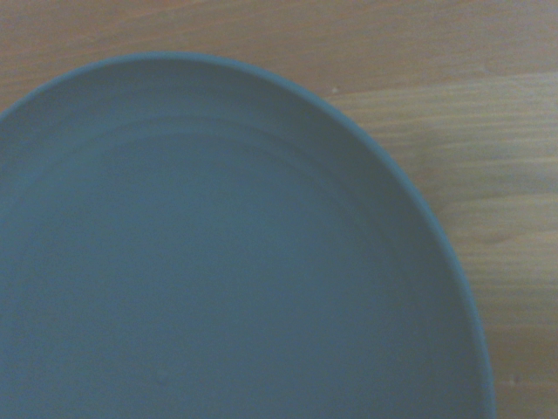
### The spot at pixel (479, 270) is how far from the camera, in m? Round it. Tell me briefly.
The distance from the camera to the spot at pixel (479, 270) is 0.13 metres.

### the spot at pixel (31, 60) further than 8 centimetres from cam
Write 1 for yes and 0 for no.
1

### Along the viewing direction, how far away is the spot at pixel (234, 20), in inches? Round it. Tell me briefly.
The depth of the spot at pixel (234, 20) is 6 inches.

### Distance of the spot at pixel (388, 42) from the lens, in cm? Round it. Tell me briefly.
The distance between the lens and the spot at pixel (388, 42) is 14 centimetres.

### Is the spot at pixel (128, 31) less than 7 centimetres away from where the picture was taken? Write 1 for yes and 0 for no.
0

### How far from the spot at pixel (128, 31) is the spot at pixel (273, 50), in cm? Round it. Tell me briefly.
Between the spot at pixel (273, 50) and the spot at pixel (128, 31), the distance is 5 centimetres.

